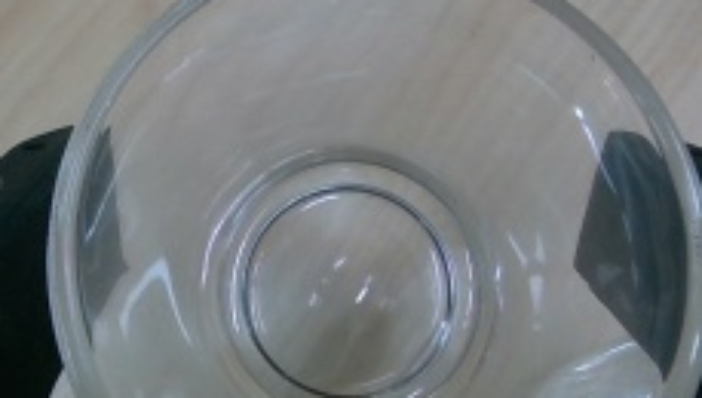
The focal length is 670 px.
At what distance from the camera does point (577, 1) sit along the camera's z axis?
23.7 cm

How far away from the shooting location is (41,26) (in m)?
0.245

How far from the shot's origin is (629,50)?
0.233 meters

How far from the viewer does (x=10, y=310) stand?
0.071 m

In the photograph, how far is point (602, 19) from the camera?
0.235 m

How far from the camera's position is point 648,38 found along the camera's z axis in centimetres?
23.3

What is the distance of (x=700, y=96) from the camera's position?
227 mm

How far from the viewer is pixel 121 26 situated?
24.3 centimetres
